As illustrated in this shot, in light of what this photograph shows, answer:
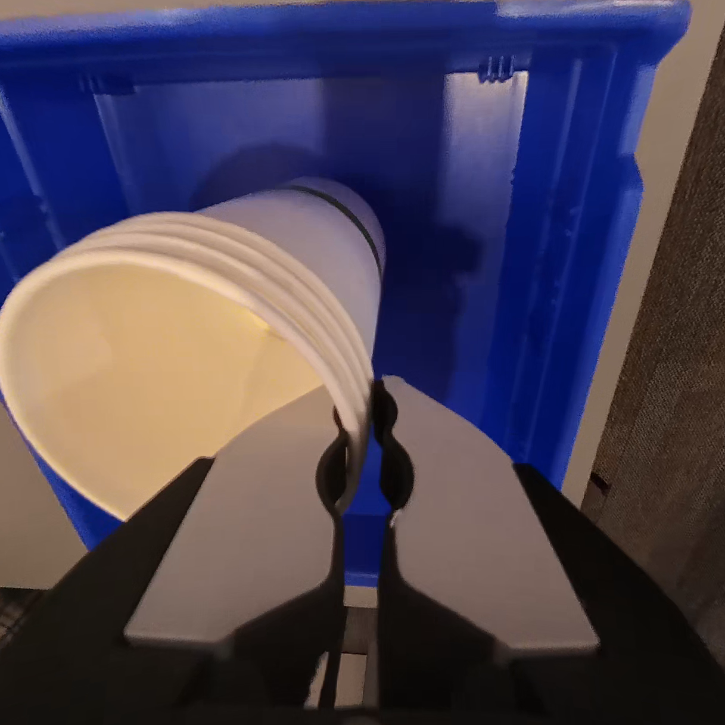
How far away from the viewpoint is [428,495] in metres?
0.084

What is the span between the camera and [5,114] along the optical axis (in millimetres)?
182

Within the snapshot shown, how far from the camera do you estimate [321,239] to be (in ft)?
0.451

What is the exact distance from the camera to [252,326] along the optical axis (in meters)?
0.177

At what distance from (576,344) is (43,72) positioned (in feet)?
0.637

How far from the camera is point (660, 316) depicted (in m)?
1.009

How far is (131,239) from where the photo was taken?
0.100 metres

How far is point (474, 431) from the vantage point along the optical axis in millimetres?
103

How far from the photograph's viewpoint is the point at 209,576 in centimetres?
6.8

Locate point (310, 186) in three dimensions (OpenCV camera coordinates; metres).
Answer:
(-0.021, -0.068, 0.201)

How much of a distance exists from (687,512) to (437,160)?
1438 mm

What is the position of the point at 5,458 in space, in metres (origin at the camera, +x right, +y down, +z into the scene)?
(-0.265, 0.074, 0.351)

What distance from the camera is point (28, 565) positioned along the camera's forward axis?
1.379 feet

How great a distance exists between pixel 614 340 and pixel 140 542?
0.248 metres

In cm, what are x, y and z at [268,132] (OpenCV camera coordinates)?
(-4.1, -9.8, 22.4)
